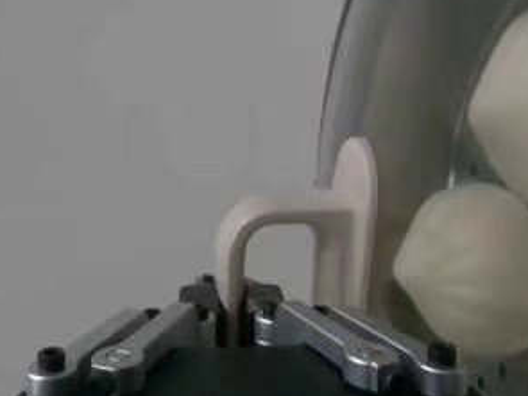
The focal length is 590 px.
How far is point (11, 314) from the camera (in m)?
0.500
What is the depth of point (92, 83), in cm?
48.4
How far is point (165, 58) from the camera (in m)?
0.483
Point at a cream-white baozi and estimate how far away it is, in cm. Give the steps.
Location: (471, 264)
Edge pixels: (471, 183), (471, 353)
Apparent size = 353 − 183 = 170 px
Real size ≈ 7.3 cm
Distance from the camera = focal length × real size ÷ apparent size = 590 × 7.3 ÷ 170 = 25.3 cm
